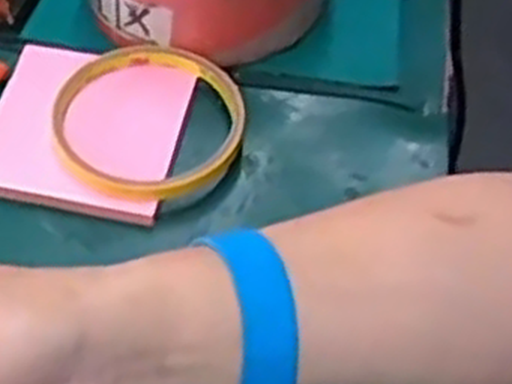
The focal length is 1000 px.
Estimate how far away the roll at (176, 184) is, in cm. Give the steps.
Edges: (51, 127), (246, 127)
Physical size ≈ 8.8 cm
Size in the image = 246 - 51 = 195 px
Depth = focal length × physical size / size in the image = 1000 × 8.8 / 195 = 45.1 cm
